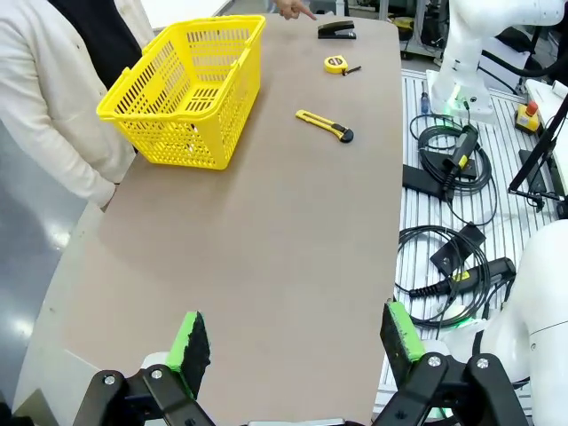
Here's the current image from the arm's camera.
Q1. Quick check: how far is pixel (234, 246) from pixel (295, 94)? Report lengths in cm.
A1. 41.6 centimetres

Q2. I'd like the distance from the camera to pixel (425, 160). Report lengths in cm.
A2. 77.4 centimetres

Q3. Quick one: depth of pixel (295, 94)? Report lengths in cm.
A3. 75.1 centimetres

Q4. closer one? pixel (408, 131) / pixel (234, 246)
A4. pixel (234, 246)

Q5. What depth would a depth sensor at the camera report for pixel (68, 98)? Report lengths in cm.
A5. 54.6 centimetres

